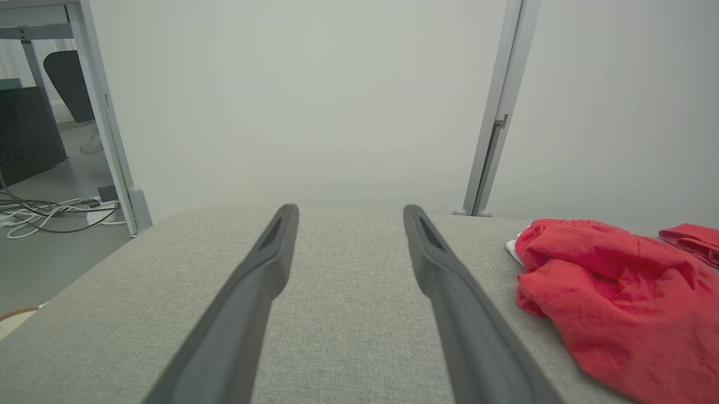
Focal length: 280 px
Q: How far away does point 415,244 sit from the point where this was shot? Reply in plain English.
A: In camera coordinates, point 415,244 has a depth of 8.9 centimetres.
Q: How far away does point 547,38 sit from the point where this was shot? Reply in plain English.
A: In camera coordinates, point 547,38 has a depth of 58.9 centimetres.
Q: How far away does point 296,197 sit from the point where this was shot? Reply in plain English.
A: In camera coordinates, point 296,197 has a depth of 78.7 centimetres.
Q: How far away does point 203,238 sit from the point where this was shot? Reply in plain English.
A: In camera coordinates, point 203,238 has a depth of 37.8 centimetres.
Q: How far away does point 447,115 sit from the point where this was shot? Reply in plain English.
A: In camera coordinates, point 447,115 has a depth of 66.9 centimetres.
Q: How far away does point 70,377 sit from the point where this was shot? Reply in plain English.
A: In camera coordinates, point 70,377 has a depth of 19.6 centimetres.
